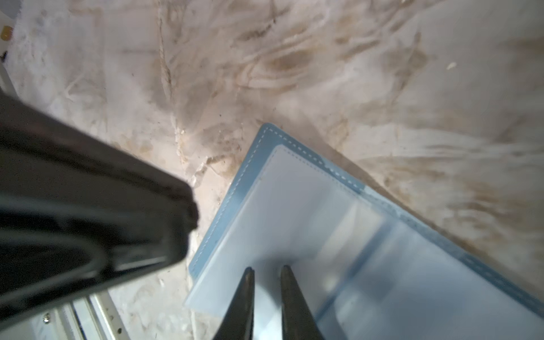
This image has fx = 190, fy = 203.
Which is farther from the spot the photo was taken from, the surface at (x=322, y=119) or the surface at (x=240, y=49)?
The surface at (x=240, y=49)

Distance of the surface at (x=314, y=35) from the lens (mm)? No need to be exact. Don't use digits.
One hundred four millimetres

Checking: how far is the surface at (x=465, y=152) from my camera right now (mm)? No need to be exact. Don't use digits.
Seventy-seven millimetres

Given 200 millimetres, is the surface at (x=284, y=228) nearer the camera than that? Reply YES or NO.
YES

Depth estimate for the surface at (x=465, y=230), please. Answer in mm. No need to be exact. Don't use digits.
Seventy-six millimetres

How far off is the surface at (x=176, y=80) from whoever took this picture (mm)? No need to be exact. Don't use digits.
One hundred forty-six millimetres

